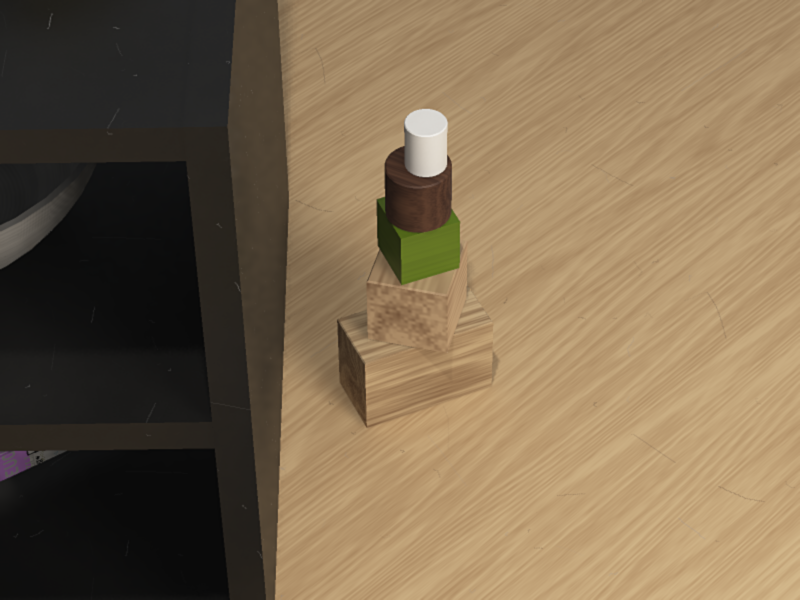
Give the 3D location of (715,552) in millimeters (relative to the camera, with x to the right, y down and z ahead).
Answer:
(139, 111, 1002)

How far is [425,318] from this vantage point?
1017 mm

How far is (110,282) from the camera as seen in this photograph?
90.0cm

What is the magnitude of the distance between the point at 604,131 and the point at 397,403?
232 millimetres

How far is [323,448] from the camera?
3.437 ft

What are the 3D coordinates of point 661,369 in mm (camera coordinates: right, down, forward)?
(124, 33, 1081)

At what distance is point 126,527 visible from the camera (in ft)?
3.27

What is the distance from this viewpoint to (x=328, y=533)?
101.2 cm

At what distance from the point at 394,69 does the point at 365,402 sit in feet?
0.86

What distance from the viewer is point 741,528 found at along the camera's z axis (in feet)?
3.32

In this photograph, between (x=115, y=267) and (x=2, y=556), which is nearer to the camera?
(x=115, y=267)

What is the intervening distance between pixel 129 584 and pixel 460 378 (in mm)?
188

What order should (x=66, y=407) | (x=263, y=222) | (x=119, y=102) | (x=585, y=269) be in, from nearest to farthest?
1. (x=119, y=102)
2. (x=66, y=407)
3. (x=263, y=222)
4. (x=585, y=269)

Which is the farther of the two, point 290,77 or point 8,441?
point 290,77

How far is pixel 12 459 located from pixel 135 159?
0.29 metres

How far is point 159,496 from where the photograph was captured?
1.01 meters

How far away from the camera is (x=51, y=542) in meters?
0.99
